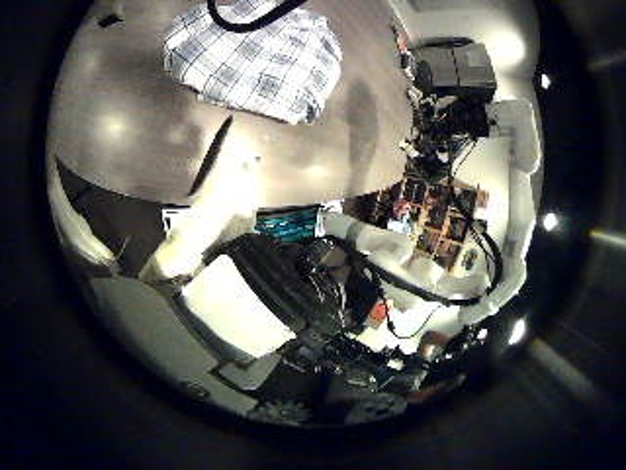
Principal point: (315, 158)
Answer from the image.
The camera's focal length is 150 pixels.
The distance between the lens and the spot at pixel [212, 61] is 15 cm.
Looking at the spot at pixel [372, 57] and the spot at pixel [347, 87], what sits nearer the lens is the spot at pixel [347, 87].
The spot at pixel [200, 120] lies at roughly 20 cm from the camera.
The actual distance between the spot at pixel [357, 222] and the spot at pixel [347, 87] is close to 43 cm.
From the viewpoint, the spot at pixel [398, 100] is farther than the spot at pixel [357, 222] by approximately 25 cm.
Looking through the camera, the spot at pixel [355, 165] is about 49 cm away.
A straight line from the spot at pixel [398, 100] to the spot at pixel [212, 61] would be 83 cm long.
